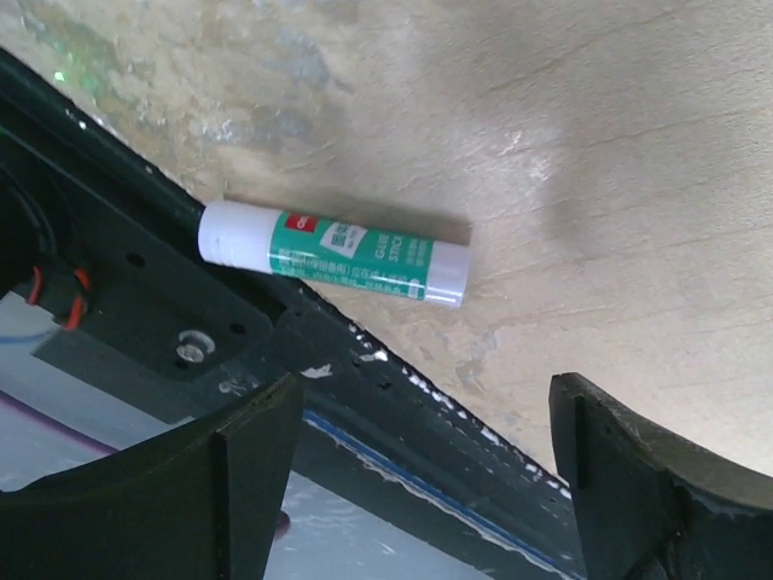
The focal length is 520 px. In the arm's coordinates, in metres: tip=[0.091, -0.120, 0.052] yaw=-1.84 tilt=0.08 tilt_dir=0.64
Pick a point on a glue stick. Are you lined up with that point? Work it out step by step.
Glue stick: pixel (268, 241)
Spot straight below the gripper: (445, 279)
Offset right in the image ≈ -0.051 m
Offset up in the image ≈ 0.025 m
Image right, in the arm's axes = (cos(yaw), sin(yaw)) = (cos(-1.84), sin(-1.84)) = (-0.266, -0.964)
Image up, in the arm's axes = (-sin(yaw), cos(yaw)) = (0.964, -0.266)
Move = offset right × image right + offset up × image up = -0.051 × (-0.266, -0.964) + 0.025 × (0.964, -0.266) = (0.038, 0.043) m
Target = tip + move = (0.091, -0.120) + (0.038, 0.043) = (0.129, -0.077) m
Distance to move = √(0.038² + 0.043²) = 0.057 m
Lined up (within 0.02 m)? 0.057 ≥ 0.02, so no
